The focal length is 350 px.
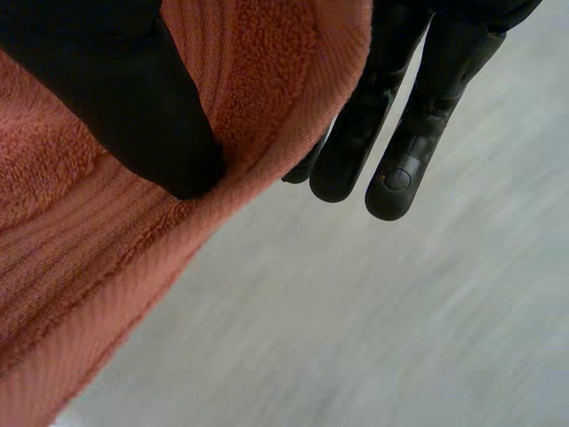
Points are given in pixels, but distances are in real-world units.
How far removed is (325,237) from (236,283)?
0.151 m

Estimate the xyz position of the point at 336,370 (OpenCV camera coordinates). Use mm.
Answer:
(84, 244, 533)

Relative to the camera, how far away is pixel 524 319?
23.35 inches

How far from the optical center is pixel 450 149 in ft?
1.925

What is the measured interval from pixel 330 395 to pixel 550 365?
0.395 meters

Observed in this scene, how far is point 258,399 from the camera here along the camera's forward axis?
51.1 cm

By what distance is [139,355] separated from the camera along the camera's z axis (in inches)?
19.16

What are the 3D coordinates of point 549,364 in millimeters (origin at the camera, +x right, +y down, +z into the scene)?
(462, 264, 597)

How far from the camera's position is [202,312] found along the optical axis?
0.504m

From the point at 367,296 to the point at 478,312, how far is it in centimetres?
19.9

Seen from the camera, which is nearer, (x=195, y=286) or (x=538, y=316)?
(x=195, y=286)

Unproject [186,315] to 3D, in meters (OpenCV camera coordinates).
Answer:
(-0.136, 0.150, 0.500)

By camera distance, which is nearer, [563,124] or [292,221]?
[292,221]

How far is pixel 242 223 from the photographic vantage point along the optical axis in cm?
52.0

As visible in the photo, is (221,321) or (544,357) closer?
(221,321)

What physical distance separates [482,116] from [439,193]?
0.160m

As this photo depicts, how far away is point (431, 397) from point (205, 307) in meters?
0.388

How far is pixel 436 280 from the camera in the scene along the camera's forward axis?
56.9 cm

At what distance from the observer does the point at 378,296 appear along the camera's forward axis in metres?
0.551

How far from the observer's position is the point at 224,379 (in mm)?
505

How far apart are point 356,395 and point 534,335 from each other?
0.331 m
